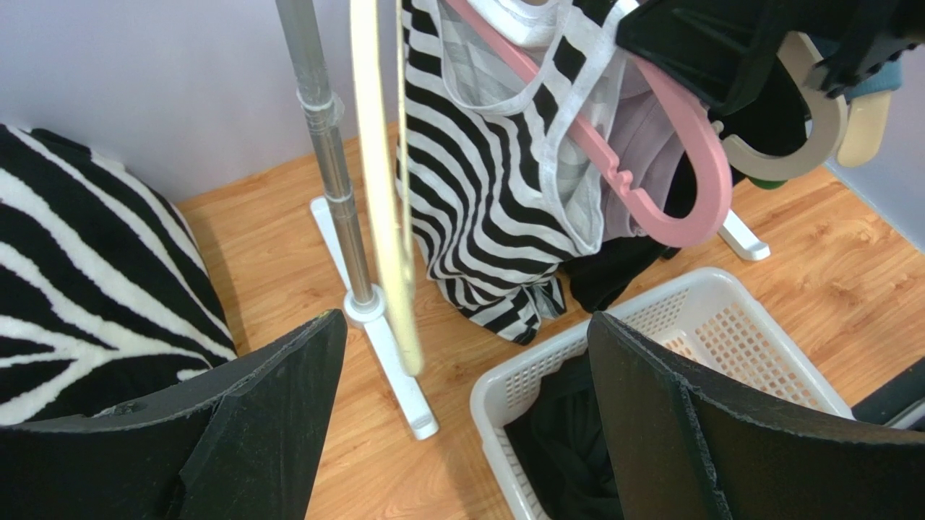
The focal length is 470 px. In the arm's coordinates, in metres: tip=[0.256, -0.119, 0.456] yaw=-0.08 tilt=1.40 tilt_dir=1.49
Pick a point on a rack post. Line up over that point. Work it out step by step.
Rack post: at (331, 162)
Where the gripper would land: (467, 477)
Error right in the picture ≈ -0.109 m
Error up in the picture ≈ 0.193 m
Picture right, in the arm's axes = (cos(yaw), sin(yaw)) = (cos(-0.08), sin(-0.08)) = (0.997, -0.080)
Picture up, in the arm's axes = (-sin(yaw), cos(yaw)) = (0.080, 0.997)
Move = error right × picture right + error up × picture up = -0.109 × (0.997, -0.080) + 0.193 × (0.080, 0.997) = (-0.093, 0.201) m
Target = tip + move = (0.256, -0.119) + (-0.093, 0.201) = (0.163, 0.082) m
Length of the move = √((-0.093)² + 0.201²) = 0.221 m
Already lined up (within 0.02 m)? 0.221 ≥ 0.02, so no
